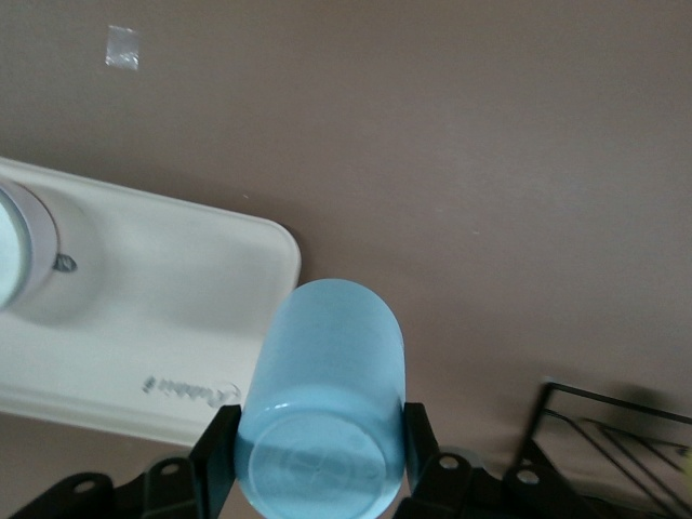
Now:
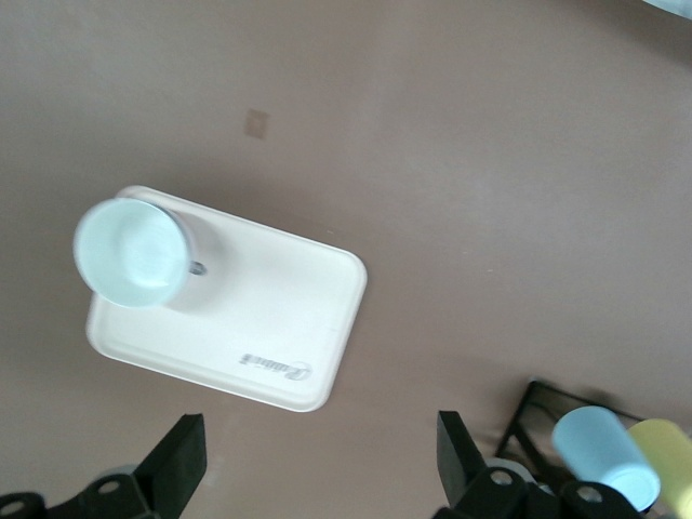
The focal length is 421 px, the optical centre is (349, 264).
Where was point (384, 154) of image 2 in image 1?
[309, 76]
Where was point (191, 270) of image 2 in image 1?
[56, 266]
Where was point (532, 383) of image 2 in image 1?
[547, 385]
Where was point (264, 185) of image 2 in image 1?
[143, 135]
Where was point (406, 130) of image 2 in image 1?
[337, 38]
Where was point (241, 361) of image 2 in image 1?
[144, 388]
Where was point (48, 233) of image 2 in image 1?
out of view
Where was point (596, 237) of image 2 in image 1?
[619, 174]
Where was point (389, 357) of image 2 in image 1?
hidden
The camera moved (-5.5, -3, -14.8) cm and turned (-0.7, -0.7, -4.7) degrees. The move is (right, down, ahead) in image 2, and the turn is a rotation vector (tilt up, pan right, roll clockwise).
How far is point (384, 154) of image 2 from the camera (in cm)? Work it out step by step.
Same point in image 1: (309, 76)
Lens distortion: small
With the camera's turn undone = (309, 76) rotated by (0.7, 0.7, 4.7) degrees = (330, 68)
Shift in y = 68 - 154 = -86 px
Pixels from centre = 68 - 264 = -196 px
Depth = (focal length * move down - pixels from centre * move ahead) / shift = (421 * (-3) - (-196) * (-14.8)) / (-86) = (-1263 - 2900.8) / (-86) = -4163.8 / (-86) = 48.4 cm
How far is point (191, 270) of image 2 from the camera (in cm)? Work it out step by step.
Same point in image 1: (56, 266)
Lens distortion: small
With the camera's turn undone = (56, 266) rotated by (0.7, 0.7, 4.7) degrees = (64, 237)
Shift in x = 64 - 191 = -127 px
Pixels from centre = 64 - 349 = -285 px
Depth = (focal length * move right - pixels from centre * move ahead) / shift = (421 * (-5.5) - (-285) * (-14.8)) / (-127) = (-2315.5 - 4218) / (-127) = -6533.5 / (-127) = 51.4 cm
